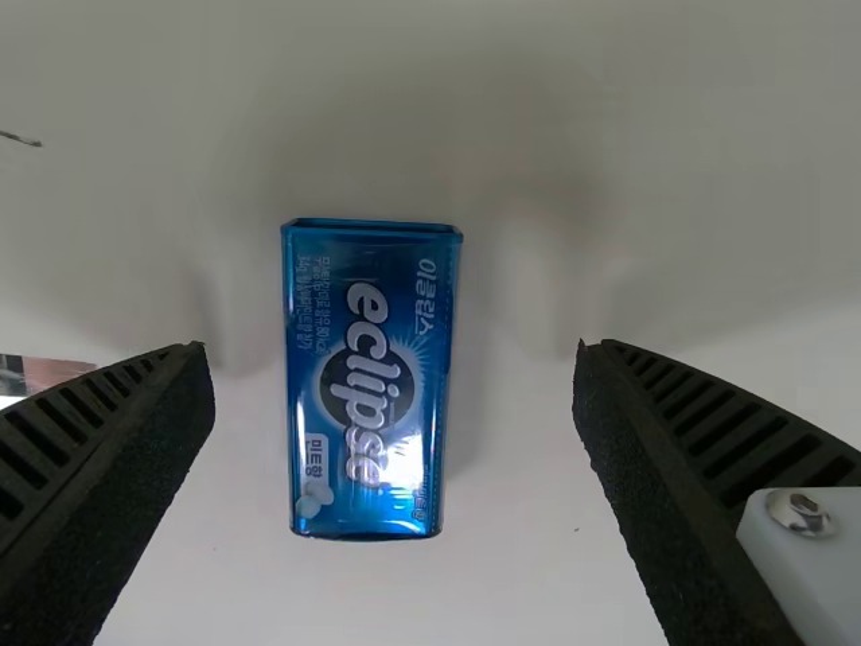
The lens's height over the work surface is 5.4 inches.
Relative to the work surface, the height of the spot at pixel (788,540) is 3.5 inches.
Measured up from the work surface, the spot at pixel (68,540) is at 3.2 inches.
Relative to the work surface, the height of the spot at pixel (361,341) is 0.8 inches.
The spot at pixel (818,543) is 3.6 inches above the work surface.
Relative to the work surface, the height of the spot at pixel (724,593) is 3.6 inches.
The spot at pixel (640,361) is 1.7 inches above the work surface.
